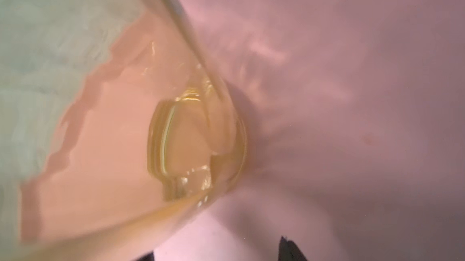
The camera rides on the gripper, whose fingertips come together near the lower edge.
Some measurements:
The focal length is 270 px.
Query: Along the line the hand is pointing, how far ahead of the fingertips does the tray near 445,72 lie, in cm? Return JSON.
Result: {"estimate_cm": 6}
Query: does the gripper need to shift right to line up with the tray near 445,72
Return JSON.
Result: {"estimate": true}
